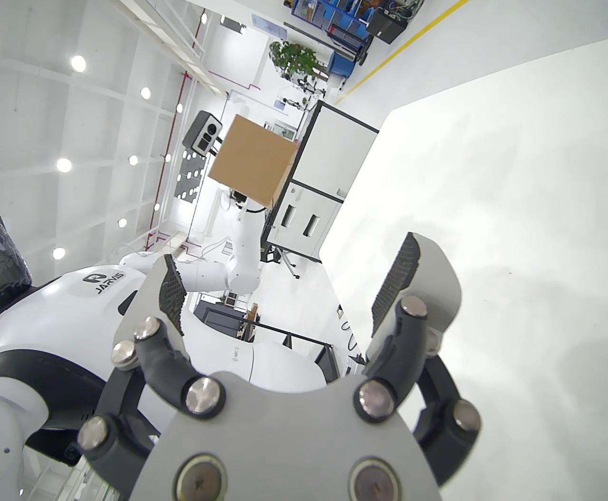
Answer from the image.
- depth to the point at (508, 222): 0.28 metres
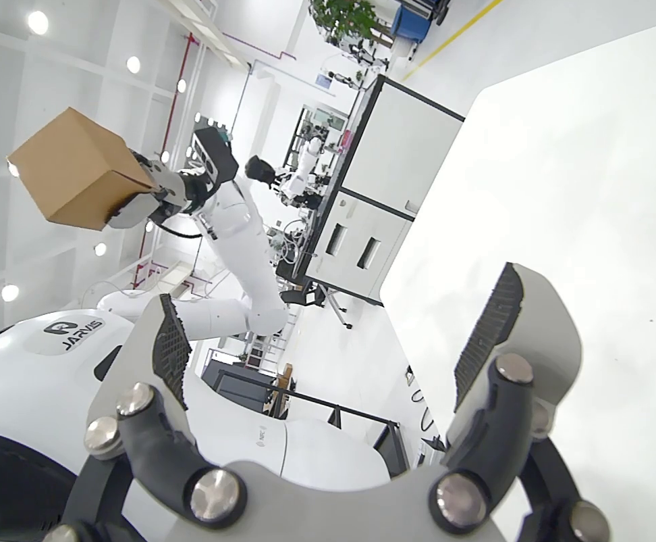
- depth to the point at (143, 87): 4.88 metres
